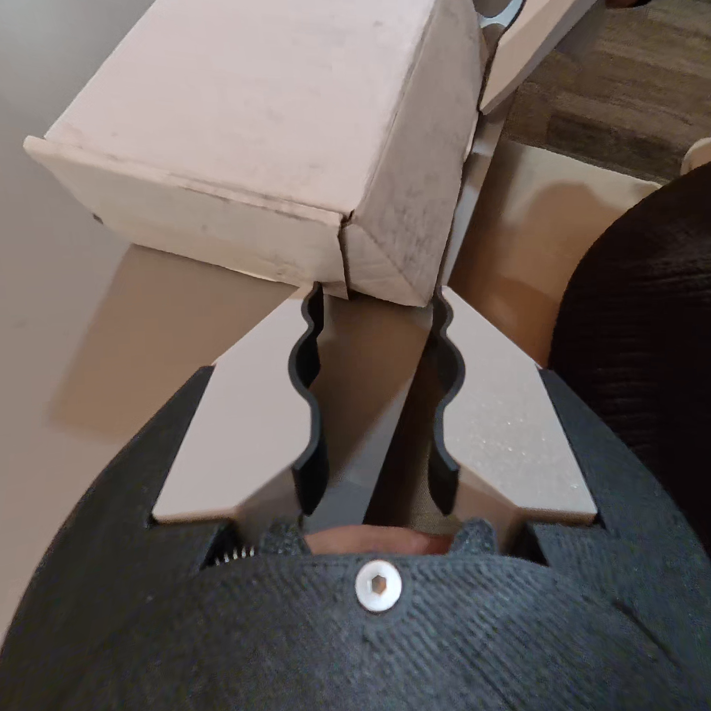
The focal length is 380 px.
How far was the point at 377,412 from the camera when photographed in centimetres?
14.8

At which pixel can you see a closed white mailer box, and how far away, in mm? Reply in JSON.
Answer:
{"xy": [251, 94], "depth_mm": 127}

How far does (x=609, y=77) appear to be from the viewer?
1.141 metres

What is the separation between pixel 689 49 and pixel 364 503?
1.921 meters

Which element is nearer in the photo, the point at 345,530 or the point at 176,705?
the point at 176,705

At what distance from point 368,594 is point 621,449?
5.5cm

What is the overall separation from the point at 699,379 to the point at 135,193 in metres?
0.200

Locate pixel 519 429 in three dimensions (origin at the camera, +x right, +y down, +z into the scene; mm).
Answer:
(34, 15, 76)

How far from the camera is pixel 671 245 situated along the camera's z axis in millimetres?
158

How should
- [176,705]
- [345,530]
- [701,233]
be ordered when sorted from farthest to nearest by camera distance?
1. [701,233]
2. [345,530]
3. [176,705]

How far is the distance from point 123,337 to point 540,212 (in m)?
0.260

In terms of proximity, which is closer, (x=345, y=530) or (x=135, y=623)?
(x=135, y=623)

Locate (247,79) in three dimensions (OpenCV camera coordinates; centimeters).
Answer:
(-3.7, -9.7, 12.9)

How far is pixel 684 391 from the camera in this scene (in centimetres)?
12.6

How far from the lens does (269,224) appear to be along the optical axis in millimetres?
120

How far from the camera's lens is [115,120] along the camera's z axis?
0.126 metres

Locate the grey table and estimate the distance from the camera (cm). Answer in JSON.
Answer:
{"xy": [5, 315], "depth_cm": 16.9}

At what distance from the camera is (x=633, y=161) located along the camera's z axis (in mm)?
1036

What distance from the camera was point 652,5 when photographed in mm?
1238
